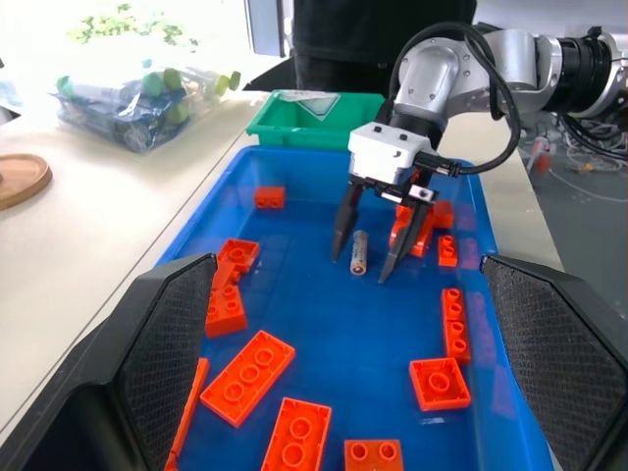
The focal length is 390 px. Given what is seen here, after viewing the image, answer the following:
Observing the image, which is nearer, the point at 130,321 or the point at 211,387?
the point at 130,321

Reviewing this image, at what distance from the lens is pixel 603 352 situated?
0.060m

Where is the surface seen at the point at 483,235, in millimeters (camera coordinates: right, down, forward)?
(124, -3, 284)

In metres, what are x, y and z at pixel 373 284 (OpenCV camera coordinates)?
(0.048, 0.037, 0.318)

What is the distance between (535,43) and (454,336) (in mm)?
238

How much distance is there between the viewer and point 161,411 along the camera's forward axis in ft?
0.221

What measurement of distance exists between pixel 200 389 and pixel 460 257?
223 mm

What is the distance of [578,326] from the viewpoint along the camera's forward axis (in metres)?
0.066

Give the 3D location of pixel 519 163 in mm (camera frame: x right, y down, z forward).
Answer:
(259, -97, 485)

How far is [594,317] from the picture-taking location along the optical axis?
0.065 m

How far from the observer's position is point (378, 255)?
1.126 feet

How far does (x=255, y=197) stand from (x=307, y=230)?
70 mm

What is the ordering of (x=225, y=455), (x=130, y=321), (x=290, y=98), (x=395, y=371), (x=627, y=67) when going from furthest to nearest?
1. (x=290, y=98)
2. (x=627, y=67)
3. (x=395, y=371)
4. (x=225, y=455)
5. (x=130, y=321)

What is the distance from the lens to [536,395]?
0.077 m

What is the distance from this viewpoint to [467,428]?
22.6 centimetres

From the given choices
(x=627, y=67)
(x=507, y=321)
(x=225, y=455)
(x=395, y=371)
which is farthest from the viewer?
(x=627, y=67)

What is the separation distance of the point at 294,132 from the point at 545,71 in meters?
0.223

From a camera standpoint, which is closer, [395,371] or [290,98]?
[395,371]

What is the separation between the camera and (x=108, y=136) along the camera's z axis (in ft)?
1.795

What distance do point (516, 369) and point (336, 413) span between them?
172mm

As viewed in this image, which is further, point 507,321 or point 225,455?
point 225,455

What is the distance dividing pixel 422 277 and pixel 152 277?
27.5 centimetres

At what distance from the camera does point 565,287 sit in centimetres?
7.3
